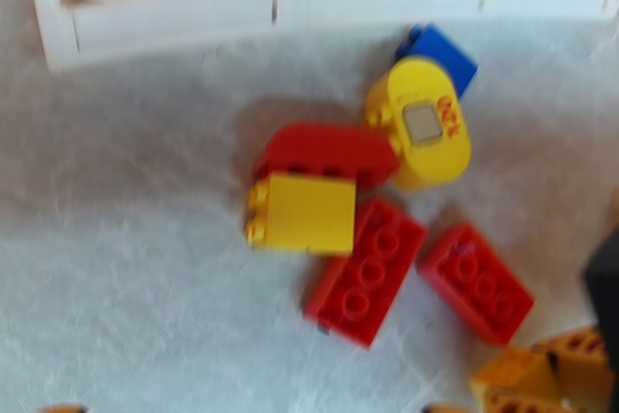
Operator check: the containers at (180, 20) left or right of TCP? From what I can see, left.
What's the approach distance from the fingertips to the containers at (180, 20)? Close to 6.7 inches.
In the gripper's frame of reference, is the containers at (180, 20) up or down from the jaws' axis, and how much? The containers at (180, 20) is 1.4 inches up.
